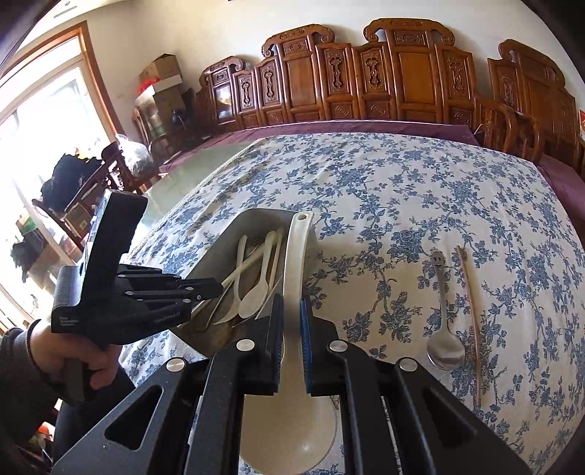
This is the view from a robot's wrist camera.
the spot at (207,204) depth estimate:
50.3 centimeters.
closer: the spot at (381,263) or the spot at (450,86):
The spot at (381,263).
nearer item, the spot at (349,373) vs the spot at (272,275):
The spot at (349,373).
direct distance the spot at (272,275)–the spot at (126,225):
19.8 centimeters.
